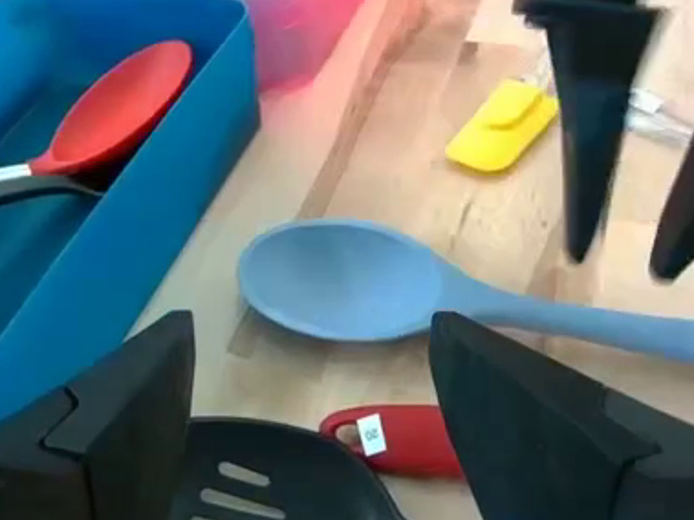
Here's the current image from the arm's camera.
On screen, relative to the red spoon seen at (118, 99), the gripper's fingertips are lower.
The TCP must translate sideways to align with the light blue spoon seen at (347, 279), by 2.5 cm to the right.
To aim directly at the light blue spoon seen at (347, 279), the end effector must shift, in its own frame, down.
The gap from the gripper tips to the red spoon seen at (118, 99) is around 25.5 cm.
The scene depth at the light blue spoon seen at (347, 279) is 24.5 cm.
